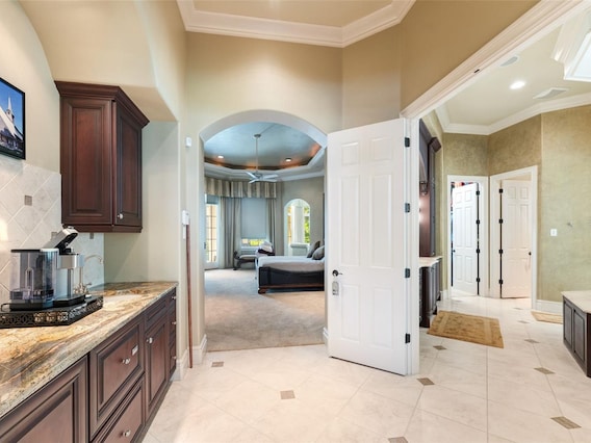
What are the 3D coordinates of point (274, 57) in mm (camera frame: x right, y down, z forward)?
(-234, -1762, 3024)

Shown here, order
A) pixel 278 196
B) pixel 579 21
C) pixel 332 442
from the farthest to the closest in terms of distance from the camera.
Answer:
pixel 278 196 → pixel 579 21 → pixel 332 442

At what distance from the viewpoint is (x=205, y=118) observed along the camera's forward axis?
289 centimetres

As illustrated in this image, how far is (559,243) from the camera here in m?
4.57

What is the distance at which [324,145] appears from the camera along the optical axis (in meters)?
3.31

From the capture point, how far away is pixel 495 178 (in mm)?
5509

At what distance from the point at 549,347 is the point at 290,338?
2976 mm

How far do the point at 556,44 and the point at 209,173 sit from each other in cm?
807

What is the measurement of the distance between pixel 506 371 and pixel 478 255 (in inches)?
139

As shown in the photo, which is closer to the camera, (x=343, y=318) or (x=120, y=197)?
(x=120, y=197)

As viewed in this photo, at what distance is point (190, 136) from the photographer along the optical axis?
286 cm

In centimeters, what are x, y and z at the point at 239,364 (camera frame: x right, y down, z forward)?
(-57, 144, 283)

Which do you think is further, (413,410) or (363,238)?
(363,238)

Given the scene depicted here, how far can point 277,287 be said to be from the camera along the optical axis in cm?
606

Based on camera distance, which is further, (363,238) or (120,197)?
(363,238)

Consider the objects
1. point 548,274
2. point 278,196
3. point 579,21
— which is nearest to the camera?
point 579,21

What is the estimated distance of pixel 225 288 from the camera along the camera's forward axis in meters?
6.46

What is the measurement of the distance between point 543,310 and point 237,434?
206 inches

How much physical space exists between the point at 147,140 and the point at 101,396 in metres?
2.07

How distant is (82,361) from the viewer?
1.15 meters

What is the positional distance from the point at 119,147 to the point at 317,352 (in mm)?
2744

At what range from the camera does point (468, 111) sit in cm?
495

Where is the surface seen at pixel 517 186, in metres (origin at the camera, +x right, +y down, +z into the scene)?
(4.33, -0.68, 5.57)
